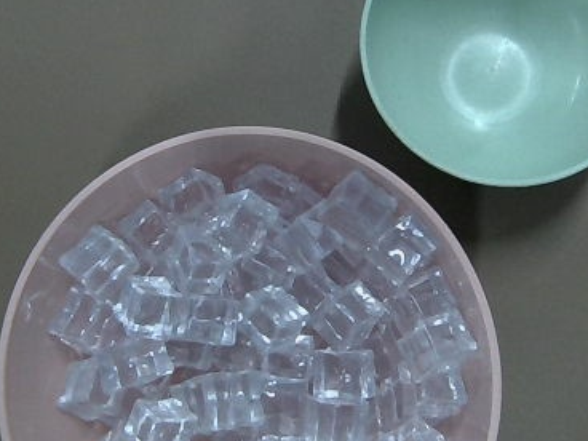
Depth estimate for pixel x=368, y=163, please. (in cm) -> ~29 centimeters
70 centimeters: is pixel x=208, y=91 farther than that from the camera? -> No
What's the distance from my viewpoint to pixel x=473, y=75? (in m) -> ~0.38 meters
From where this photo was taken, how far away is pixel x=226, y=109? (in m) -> ~0.40 meters
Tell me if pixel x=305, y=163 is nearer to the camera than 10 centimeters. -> No
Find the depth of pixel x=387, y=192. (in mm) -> ~293 millimeters
